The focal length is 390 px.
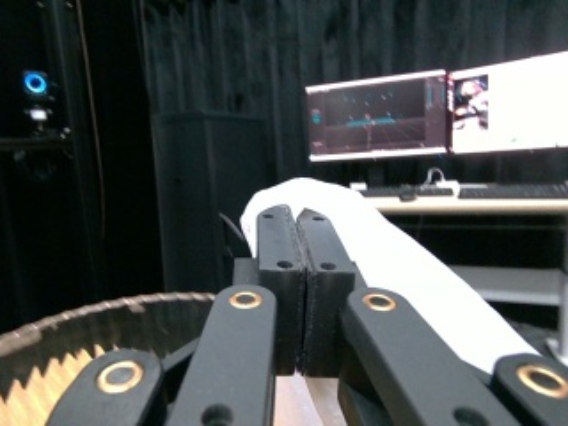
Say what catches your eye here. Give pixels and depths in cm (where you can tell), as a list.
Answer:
- bag [396, 267]
- desk [504, 205]: 132.4 cm

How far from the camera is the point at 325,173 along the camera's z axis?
209.1 cm

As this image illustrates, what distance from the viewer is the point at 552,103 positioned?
4.785 ft

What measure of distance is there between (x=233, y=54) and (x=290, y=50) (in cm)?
34.4

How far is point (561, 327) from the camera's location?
1.598 m

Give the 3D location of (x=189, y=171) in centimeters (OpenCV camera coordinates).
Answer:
(-40.3, -17.6, 159.9)

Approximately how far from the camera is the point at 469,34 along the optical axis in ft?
5.785

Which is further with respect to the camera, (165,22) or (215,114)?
(165,22)

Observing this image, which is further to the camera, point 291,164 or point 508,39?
point 291,164

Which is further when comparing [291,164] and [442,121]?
[291,164]

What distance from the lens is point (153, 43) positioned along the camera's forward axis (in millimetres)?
2331

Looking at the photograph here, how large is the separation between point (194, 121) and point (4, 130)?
671 millimetres

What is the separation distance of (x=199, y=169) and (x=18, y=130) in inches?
26.10

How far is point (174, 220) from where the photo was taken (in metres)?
1.651

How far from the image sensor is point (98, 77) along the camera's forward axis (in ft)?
4.631

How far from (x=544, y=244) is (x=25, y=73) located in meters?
2.106

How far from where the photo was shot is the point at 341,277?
8.0 centimetres

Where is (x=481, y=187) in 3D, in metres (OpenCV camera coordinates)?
(0.775, -0.101, 1.572)
